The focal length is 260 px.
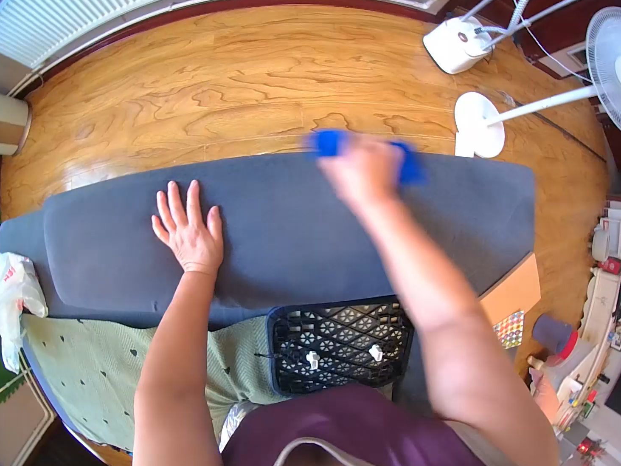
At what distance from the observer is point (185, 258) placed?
1.257 feet

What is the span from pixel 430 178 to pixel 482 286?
256 millimetres

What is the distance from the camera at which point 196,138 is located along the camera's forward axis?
960mm

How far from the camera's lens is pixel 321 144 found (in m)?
0.38

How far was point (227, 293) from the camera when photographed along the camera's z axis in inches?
16.42

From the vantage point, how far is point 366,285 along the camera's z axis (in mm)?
431

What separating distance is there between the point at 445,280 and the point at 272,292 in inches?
10.57

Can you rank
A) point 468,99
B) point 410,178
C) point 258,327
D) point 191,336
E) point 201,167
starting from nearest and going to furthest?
1. point 191,336
2. point 201,167
3. point 410,178
4. point 258,327
5. point 468,99

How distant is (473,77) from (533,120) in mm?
669

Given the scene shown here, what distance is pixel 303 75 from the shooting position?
98.5 cm

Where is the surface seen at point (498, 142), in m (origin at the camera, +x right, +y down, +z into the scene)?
(1.059, -0.523, 1.126)

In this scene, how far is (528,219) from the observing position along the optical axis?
45.5 cm

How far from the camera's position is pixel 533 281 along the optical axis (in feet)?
1.46

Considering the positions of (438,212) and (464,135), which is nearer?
(438,212)

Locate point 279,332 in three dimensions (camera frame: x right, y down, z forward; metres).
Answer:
(-0.075, 0.237, 0.588)

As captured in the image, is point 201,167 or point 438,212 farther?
point 438,212

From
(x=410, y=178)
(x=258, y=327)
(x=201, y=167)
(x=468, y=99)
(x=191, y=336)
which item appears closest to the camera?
(x=191, y=336)

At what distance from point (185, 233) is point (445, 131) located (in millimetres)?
1249

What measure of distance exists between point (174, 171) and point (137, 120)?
0.88 m

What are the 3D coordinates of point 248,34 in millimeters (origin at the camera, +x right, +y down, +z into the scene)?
(-298, -913, 919)

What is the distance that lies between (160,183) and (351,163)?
0.995 feet

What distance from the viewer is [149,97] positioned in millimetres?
899
